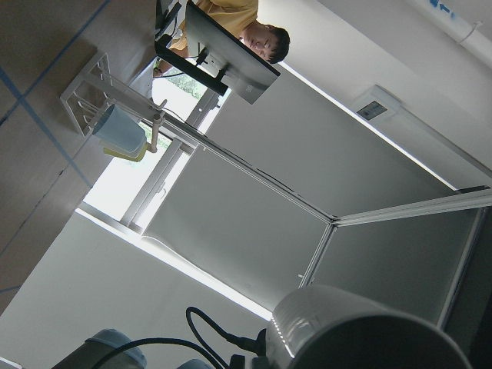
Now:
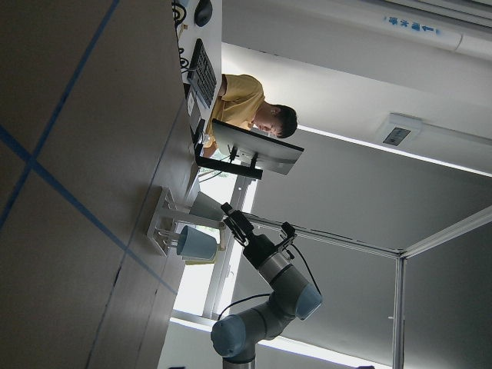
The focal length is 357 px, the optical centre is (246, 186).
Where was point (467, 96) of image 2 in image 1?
[452, 94]
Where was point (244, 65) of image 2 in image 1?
out of view
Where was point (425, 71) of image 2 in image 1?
[425, 54]
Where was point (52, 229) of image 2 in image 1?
out of view
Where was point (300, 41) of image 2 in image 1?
out of view
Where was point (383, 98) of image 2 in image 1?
[376, 66]
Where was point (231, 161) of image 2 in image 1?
[196, 64]
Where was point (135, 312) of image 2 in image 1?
[24, 185]
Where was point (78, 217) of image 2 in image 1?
out of view
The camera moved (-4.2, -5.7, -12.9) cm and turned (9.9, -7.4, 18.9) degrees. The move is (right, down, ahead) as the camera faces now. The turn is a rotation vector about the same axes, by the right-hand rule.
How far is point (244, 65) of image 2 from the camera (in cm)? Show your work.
Match in image 1: out of view, so can't triangulate
Depth ≈ 259.9 cm
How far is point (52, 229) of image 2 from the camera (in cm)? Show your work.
Match in image 1: out of view, so can't triangulate
Depth ≈ 45.2 cm
